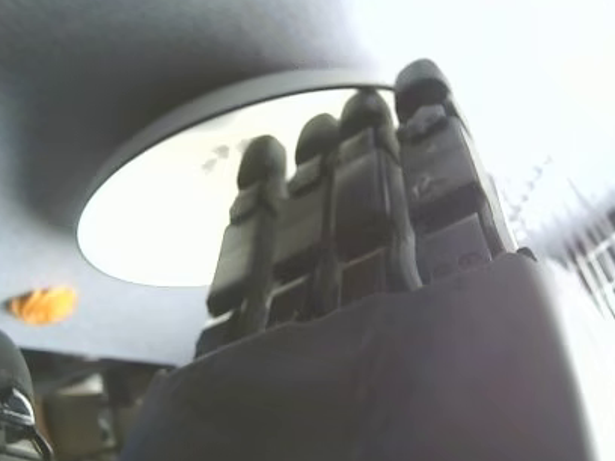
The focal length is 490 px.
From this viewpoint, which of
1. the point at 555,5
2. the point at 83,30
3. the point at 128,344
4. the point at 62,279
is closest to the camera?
the point at 83,30

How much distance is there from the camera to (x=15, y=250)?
0.263 meters

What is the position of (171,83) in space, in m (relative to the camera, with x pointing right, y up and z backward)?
(-0.053, 0.057, -0.191)

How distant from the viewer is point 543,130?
1.151ft

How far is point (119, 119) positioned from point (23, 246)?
11.5cm

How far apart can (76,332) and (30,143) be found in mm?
272

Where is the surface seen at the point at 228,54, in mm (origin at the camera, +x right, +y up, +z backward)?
(-30, 66, -189)

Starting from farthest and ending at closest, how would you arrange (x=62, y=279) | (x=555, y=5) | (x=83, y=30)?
(x=62, y=279)
(x=555, y=5)
(x=83, y=30)

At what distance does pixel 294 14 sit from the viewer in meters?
0.183

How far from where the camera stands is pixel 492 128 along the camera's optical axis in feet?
1.054

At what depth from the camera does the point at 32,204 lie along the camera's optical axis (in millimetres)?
230

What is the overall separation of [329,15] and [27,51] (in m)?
0.106

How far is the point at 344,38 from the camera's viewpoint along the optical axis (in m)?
0.203

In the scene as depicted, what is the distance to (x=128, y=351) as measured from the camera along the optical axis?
54.0 cm

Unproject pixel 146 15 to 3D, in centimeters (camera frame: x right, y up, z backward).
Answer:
(-5.2, 7.0, -16.1)

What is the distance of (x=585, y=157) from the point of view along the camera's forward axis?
42.7 centimetres

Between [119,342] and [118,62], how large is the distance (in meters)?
0.386

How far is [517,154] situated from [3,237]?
1.102ft

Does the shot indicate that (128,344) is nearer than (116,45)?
No

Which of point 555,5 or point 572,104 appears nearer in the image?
point 555,5

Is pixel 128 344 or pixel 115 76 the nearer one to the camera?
pixel 115 76

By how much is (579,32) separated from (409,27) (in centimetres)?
10.6

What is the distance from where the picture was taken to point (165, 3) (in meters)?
0.159
